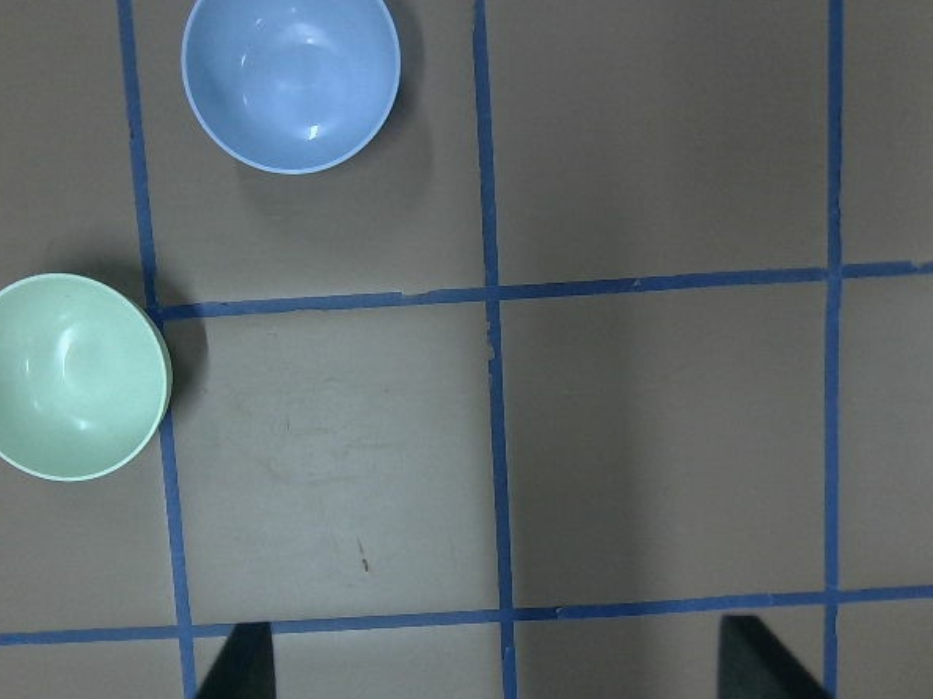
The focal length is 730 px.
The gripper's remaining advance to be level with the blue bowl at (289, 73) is 0.36 meters.
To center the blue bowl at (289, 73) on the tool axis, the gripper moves 0.11 meters left and 0.22 meters up.
